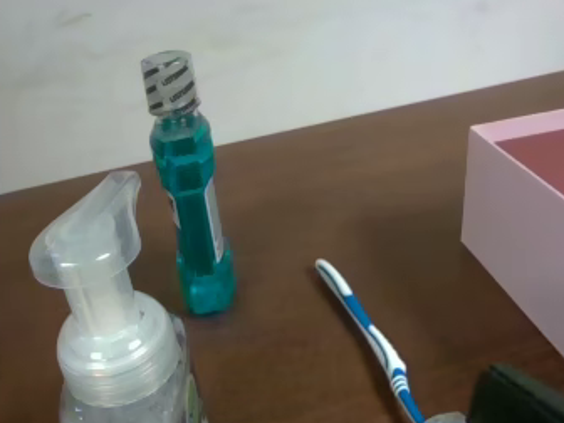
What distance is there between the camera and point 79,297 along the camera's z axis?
16.2cm

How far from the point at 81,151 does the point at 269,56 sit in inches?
9.33

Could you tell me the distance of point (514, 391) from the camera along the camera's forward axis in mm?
88

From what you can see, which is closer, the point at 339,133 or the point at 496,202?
the point at 496,202

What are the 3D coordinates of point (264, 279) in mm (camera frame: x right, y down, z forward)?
(-14, 50, 408)

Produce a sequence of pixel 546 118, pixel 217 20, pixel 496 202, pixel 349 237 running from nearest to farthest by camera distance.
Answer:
pixel 496 202 < pixel 546 118 < pixel 349 237 < pixel 217 20

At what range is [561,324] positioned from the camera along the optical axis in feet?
1.04

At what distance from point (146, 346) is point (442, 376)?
20.2 centimetres

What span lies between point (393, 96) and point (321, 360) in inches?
16.50

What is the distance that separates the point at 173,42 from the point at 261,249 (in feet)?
0.86

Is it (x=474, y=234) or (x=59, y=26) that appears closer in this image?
(x=474, y=234)

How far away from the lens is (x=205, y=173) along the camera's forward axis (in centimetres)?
33.0

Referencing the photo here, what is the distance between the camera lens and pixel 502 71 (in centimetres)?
69.4

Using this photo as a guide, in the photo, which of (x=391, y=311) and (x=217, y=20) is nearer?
(x=391, y=311)

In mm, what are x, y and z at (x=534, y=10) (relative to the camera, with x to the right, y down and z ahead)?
(292, -234, 666)

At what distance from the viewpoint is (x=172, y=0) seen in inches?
21.53

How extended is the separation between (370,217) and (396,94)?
0.842ft

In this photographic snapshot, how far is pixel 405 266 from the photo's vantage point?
40.5cm

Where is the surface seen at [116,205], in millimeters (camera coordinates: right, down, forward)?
(-56, -2, 181)

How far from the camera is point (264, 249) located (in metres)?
0.44

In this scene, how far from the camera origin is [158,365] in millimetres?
176

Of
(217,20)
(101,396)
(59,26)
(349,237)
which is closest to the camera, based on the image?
(101,396)

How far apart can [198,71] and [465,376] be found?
414mm
